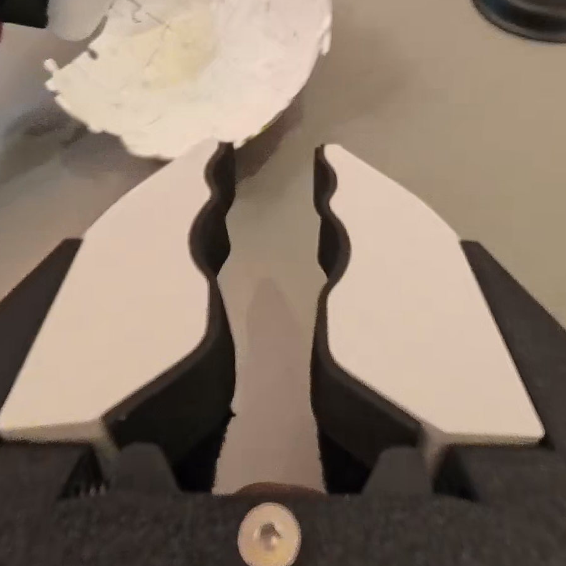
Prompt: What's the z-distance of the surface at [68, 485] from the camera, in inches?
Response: 2.4 inches, roughly.

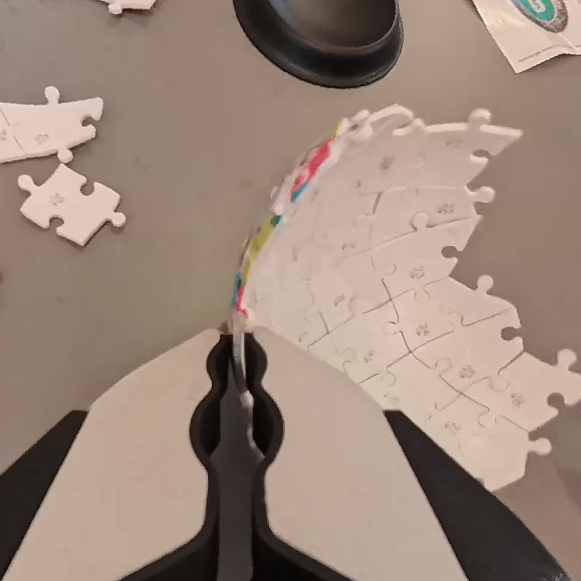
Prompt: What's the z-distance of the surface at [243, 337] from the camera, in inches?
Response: 4.8 inches, roughly.

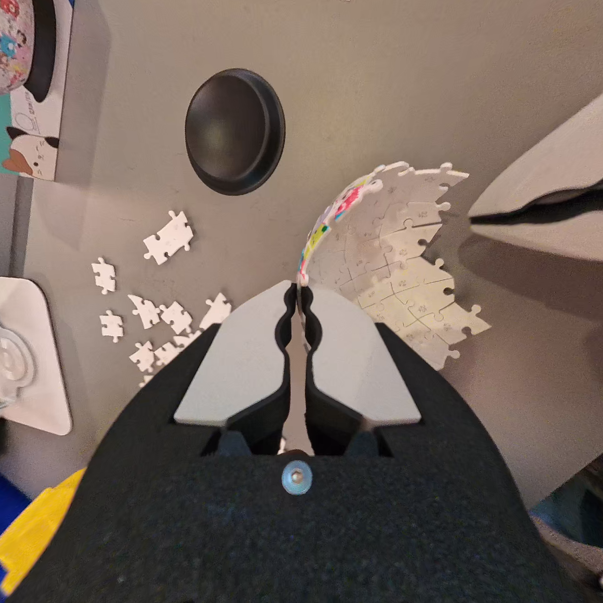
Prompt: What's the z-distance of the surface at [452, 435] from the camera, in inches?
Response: 2.4 inches, roughly.

